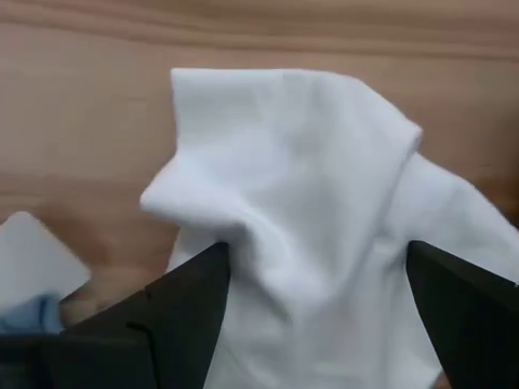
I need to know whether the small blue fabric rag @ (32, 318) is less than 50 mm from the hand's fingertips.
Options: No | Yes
No

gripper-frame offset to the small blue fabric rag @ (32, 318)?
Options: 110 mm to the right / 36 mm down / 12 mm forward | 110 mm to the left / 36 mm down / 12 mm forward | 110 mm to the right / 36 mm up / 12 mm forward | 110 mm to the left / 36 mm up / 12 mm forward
110 mm to the left / 36 mm down / 12 mm forward

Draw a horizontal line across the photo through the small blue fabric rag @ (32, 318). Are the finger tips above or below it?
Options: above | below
above

